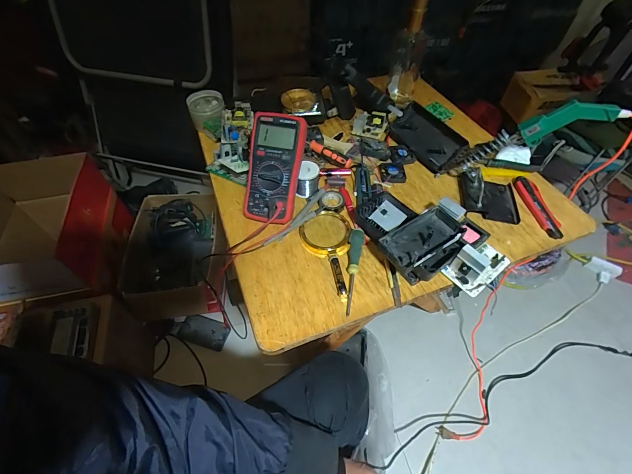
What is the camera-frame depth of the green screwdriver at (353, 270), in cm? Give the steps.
Edge pixels: (362, 230), (345, 315)
True span across the line of sight ~ 14.1 cm
Span in pixels = sqrt((362 - 345)**2 + (315 - 230)**2) = 87 px
Focal length ~ 310 px
Distance = focal length * true span / span in pixels = 310 * 14.1 / 87 = 50.2 cm
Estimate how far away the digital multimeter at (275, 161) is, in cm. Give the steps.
Edge pixels: (282, 113), (265, 222)
True span across the line of sight ~ 19.2 cm
Span in pixels = sqrt((282 - 265)**2 + (222 - 113)**2) = 110 px
Distance = focal length * true span / span in pixels = 310 * 19.2 / 110 = 54.1 cm
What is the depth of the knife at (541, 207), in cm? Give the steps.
Edge pixels: (518, 176), (559, 238)
True span across the line of sight ~ 14.4 cm
Span in pixels = sqrt((559 - 518)**2 + (238 - 176)**2) = 74 px
Distance = focal length * true span / span in pixels = 310 * 14.4 / 74 = 60.3 cm
